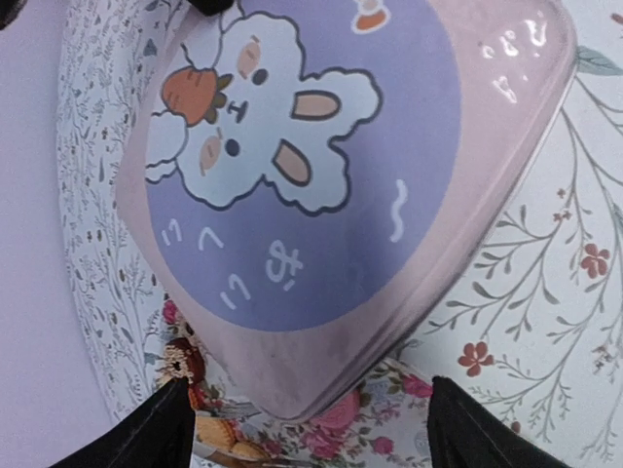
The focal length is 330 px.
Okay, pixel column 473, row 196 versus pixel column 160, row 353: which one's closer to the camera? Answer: Pixel column 473, row 196 is in front.
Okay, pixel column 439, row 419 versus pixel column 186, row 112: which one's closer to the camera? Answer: Pixel column 439, row 419 is in front.
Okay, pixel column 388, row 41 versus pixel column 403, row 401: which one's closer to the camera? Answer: Pixel column 388, row 41 is in front.
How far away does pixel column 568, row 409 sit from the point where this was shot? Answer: The depth is 0.118m.
